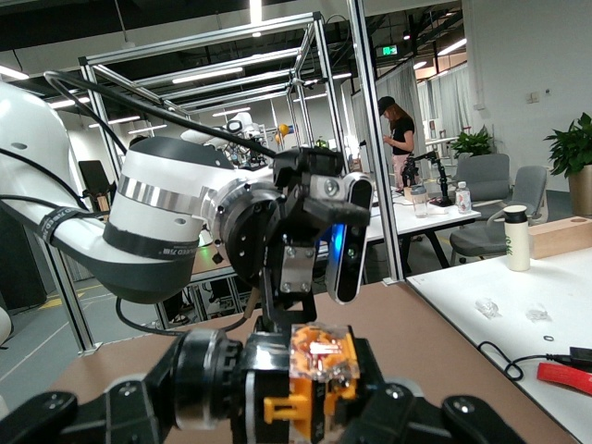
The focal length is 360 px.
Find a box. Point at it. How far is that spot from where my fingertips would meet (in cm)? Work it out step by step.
Where the fingertips would meet: at (274, 353), depth ≈ 16.4 cm
Box: at (561, 236), depth ≈ 129.9 cm
Forward = object depth − fingertip depth = 129.9 − 16.4 = 113.5 cm
Right of the fingertips ≈ 97.7 cm
Down from the fingertips ≈ -1.3 cm
Distance = √(forward² + right² + down²) = √(113.5² + 97.7² + (-1.3)²) = 149.8 cm
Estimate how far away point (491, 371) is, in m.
0.79
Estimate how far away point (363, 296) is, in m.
1.30
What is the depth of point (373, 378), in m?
0.12
